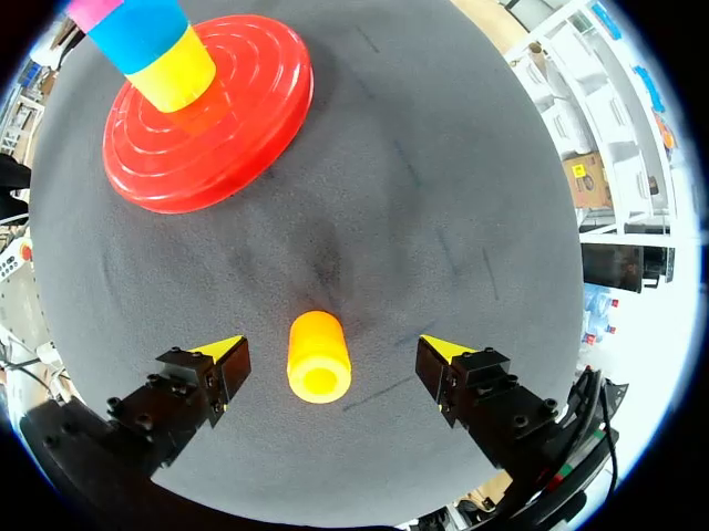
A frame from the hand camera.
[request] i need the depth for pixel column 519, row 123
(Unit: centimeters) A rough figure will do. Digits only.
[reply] 15
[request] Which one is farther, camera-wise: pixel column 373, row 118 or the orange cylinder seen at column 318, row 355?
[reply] pixel column 373, row 118
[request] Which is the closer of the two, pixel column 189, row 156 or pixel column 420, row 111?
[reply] pixel column 189, row 156
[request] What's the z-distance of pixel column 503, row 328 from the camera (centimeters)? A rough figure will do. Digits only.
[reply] 16
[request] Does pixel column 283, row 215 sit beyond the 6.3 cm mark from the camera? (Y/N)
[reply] Y
